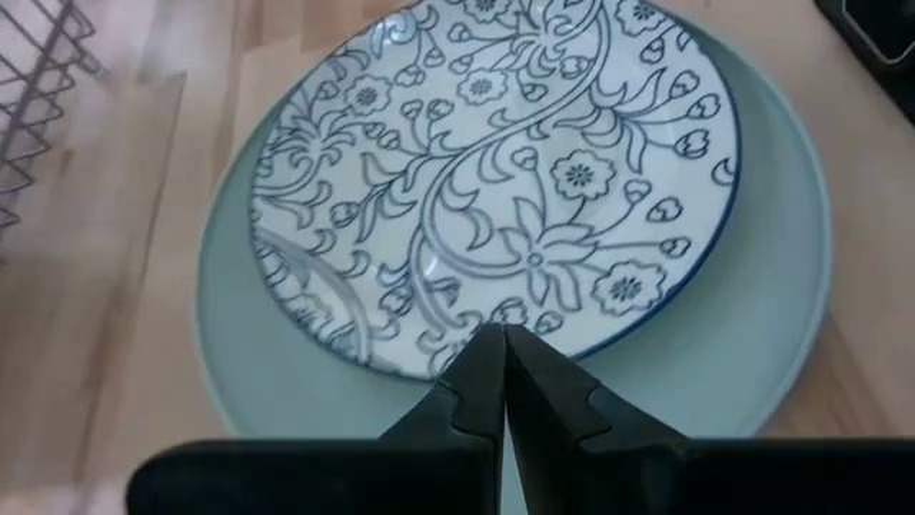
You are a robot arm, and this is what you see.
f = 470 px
how far is the patterned plate seen at 493,185 away from the gripper tips
Tell me briefly. The patterned plate seen at 493,185 is 11.1 cm away.
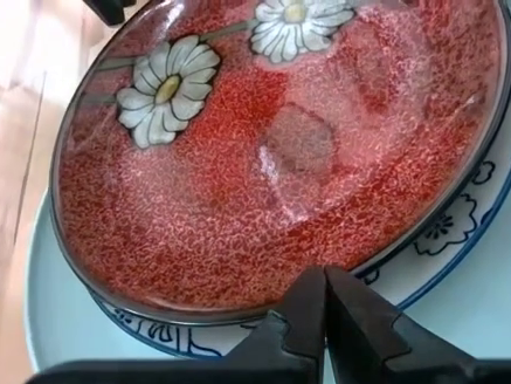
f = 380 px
how far is the dark red flowered plate seen at 280,128 away from the gripper tips
Tell me briefly. The dark red flowered plate seen at 280,128 is 8.3 cm away.
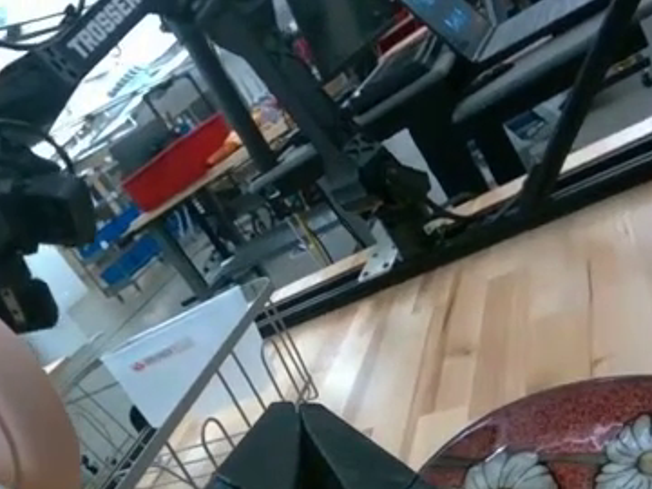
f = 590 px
how far is the dark red flowered plate seen at 651,460 away from the gripper tips
Tell me briefly. The dark red flowered plate seen at 651,460 is 27.1 cm away.
